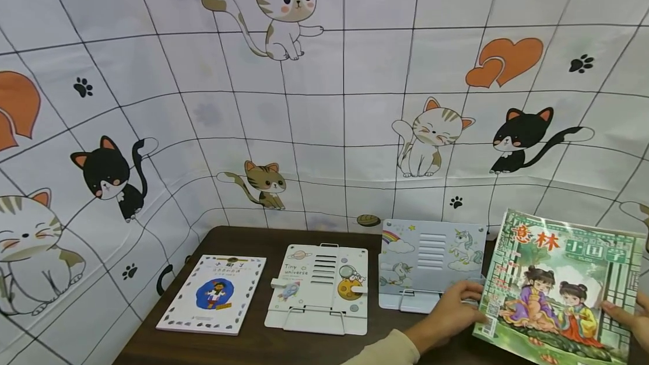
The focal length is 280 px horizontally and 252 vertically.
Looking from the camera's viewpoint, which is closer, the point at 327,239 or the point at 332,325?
the point at 332,325

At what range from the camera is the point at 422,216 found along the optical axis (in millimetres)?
689

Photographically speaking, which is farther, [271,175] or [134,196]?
[271,175]

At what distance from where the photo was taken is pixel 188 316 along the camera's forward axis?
59.7 centimetres

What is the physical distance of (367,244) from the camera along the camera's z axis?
0.737m

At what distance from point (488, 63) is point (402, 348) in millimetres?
552

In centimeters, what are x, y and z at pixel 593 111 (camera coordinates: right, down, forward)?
(52.3, -15.2, 52.8)

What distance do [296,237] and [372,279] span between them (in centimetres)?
26.1

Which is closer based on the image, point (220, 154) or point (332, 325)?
point (332, 325)

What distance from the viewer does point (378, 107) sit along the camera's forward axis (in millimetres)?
559

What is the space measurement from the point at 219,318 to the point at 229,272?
125mm

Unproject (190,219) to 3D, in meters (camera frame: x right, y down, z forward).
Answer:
(-0.353, 0.109, 0.753)

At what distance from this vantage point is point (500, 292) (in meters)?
0.509

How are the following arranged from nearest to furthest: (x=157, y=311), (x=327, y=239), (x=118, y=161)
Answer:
(x=118, y=161) → (x=157, y=311) → (x=327, y=239)

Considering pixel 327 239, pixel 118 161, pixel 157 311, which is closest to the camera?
pixel 118 161

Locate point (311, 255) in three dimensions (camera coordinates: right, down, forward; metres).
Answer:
(-0.032, 0.206, 0.716)

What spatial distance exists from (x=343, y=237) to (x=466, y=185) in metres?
0.350

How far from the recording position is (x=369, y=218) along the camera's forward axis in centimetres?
73.0

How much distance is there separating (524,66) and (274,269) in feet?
2.299

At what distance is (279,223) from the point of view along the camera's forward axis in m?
0.824

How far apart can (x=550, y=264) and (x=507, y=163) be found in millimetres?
245

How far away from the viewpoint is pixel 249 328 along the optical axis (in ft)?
1.890

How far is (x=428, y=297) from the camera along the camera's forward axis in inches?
23.48
